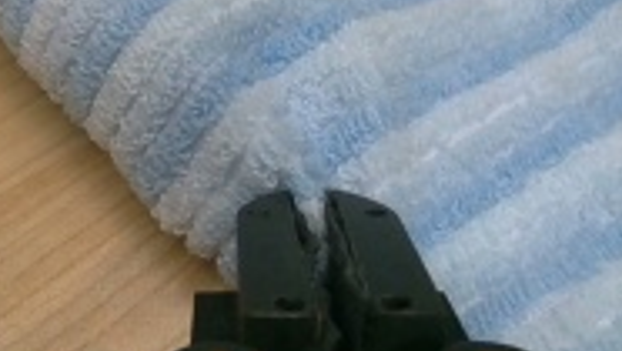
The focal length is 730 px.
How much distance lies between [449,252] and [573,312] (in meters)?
0.020

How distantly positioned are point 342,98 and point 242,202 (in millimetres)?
21

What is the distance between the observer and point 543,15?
0.488 feet

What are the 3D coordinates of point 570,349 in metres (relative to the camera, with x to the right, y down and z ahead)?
(0.035, 0.024, 0.102)

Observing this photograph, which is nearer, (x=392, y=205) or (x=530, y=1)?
(x=392, y=205)

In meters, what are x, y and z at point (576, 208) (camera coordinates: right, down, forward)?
(0.041, 0.005, 0.117)

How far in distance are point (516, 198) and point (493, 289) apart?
1.7 centimetres

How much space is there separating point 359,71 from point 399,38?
0.060ft

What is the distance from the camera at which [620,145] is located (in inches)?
5.18

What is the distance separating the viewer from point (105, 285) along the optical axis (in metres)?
0.111

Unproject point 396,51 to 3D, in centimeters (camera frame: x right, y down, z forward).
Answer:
(1.3, -2.0, 12.0)

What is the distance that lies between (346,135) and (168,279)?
3.5 cm

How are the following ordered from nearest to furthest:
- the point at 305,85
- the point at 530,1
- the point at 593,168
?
the point at 305,85
the point at 593,168
the point at 530,1

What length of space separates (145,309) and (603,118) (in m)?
0.086

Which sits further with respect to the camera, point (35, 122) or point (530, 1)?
point (530, 1)

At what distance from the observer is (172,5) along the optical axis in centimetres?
10.2

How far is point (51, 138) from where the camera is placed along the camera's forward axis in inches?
4.90

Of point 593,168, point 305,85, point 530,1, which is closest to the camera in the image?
point 305,85

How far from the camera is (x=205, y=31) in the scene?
0.100 metres

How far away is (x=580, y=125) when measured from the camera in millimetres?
131

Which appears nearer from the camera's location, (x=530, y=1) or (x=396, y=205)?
(x=396, y=205)

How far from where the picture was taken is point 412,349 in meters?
0.075

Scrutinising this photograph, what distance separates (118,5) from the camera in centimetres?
10.1
